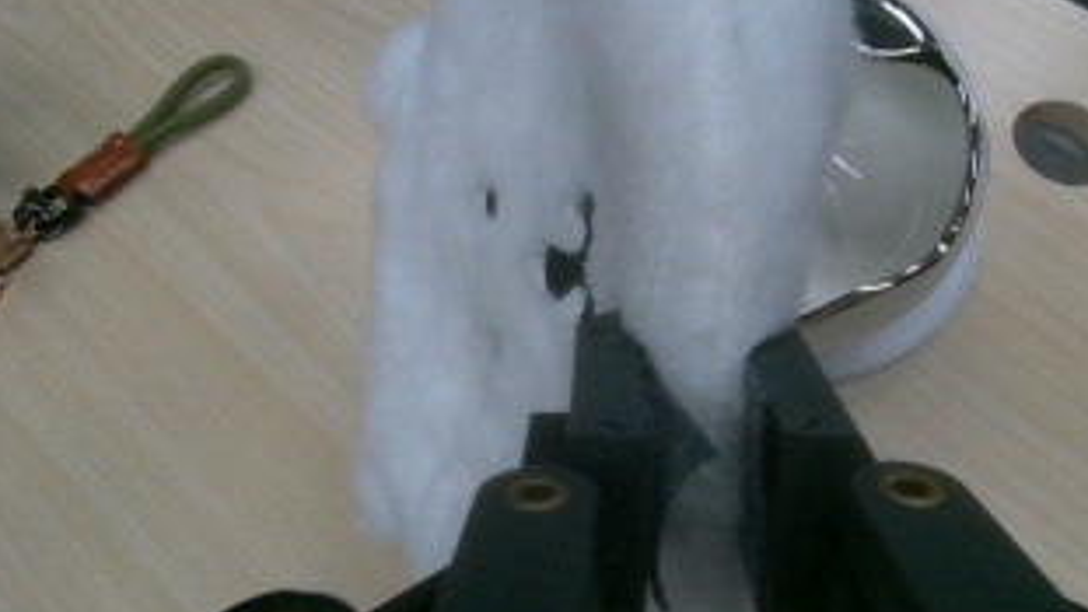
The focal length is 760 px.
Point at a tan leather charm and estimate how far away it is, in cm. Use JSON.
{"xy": [96, 176], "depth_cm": 35.0}
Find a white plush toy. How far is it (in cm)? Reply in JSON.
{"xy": [613, 78], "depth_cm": 9.1}
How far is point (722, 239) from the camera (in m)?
0.087
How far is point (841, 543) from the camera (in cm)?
7.3
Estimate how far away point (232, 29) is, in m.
0.398
